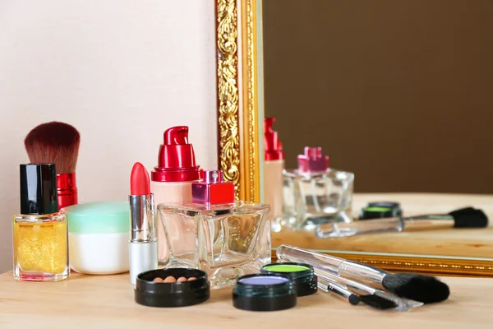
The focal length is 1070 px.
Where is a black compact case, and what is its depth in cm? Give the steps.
Location: (172, 289)
Endpoints: (134, 290), (209, 286)
Size in pixels = √((209 − 134)² + (290 − 286)²) = 75 px
Actual size ≈ 4.7 cm
Depth = focal length × actual size ÷ size in pixels = 1070 × 4.7 ÷ 75 = 67.1 cm
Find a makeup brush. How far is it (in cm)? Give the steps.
Location: (370, 275)
Endpoints: (277, 249), (448, 295)
Size in pixels = √((448 − 277)² + (295 − 249)²) = 177 px
Actual size ≈ 11.3 cm
Depth = focal length × actual size ÷ size in pixels = 1070 × 11.3 ÷ 177 = 68.3 cm
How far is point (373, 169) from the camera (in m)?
0.811
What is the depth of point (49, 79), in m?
0.855
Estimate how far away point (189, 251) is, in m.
0.731
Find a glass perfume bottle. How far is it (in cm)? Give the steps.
Location: (216, 232)
Endpoints: (158, 205), (269, 259)
Size in pixels = √((269 − 158)² + (259 − 205)²) = 123 px
Actual size ≈ 8.4 cm
Depth = focal length × actual size ÷ size in pixels = 1070 × 8.4 ÷ 123 = 73.1 cm
